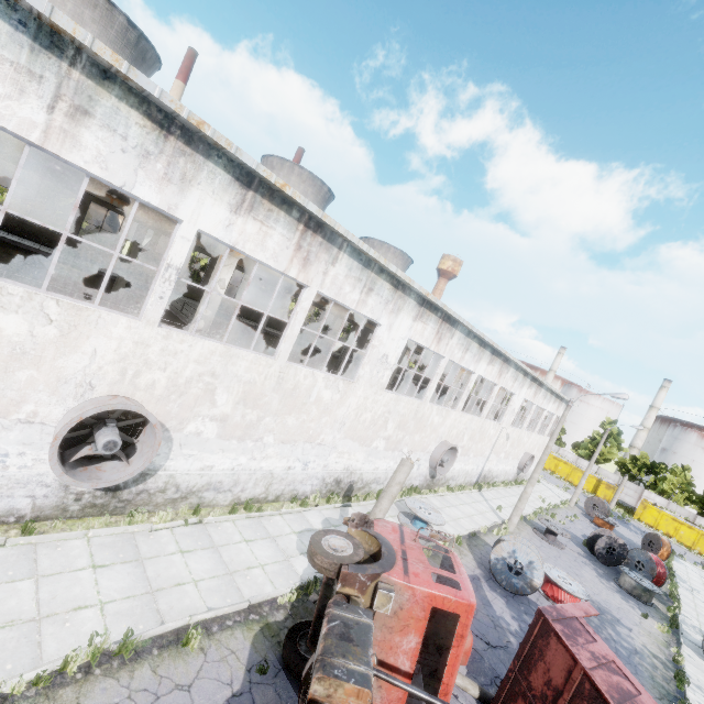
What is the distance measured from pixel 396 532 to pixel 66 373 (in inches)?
340

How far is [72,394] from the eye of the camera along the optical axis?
8.05m

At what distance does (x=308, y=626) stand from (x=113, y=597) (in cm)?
438

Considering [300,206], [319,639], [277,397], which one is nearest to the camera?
[319,639]

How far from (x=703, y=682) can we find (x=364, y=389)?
18393mm

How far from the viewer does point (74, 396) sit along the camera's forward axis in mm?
8086

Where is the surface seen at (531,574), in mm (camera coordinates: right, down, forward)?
(7377, 9136, 14438)

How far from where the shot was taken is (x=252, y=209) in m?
9.31

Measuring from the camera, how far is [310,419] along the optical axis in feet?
44.0

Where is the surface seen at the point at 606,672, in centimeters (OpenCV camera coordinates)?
(511, 643, 706)

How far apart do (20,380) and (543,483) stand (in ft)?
159

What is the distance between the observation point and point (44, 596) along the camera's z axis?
22.9 ft

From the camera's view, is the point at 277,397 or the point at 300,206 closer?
the point at 300,206

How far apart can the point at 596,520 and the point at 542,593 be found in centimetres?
2320

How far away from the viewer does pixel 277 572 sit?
10.2 m

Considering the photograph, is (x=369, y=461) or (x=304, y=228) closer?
(x=304, y=228)

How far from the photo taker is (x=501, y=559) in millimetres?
15000

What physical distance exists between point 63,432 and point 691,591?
130 feet

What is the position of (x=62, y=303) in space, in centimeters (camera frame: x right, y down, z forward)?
(-608, -103, 738)

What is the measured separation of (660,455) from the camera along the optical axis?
74875 millimetres

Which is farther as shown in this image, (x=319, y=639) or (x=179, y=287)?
(x=179, y=287)

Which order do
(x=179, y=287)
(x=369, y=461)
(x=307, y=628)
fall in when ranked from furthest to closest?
(x=179, y=287) > (x=369, y=461) > (x=307, y=628)

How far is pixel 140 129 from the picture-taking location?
7266 mm
